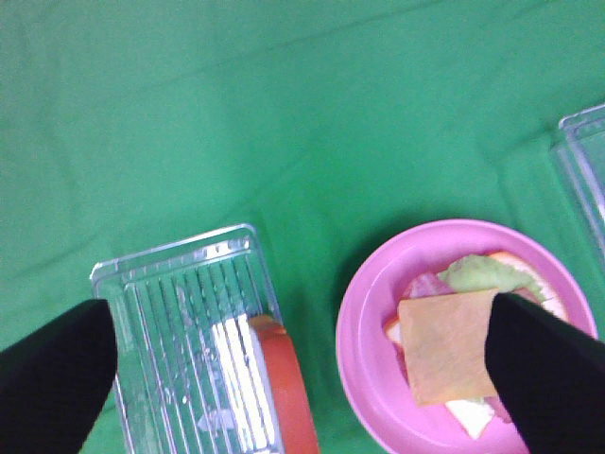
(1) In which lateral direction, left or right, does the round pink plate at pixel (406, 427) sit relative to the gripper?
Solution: Right
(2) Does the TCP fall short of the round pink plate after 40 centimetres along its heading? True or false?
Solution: False
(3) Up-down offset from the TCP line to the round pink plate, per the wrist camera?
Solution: 23.1 centimetres down
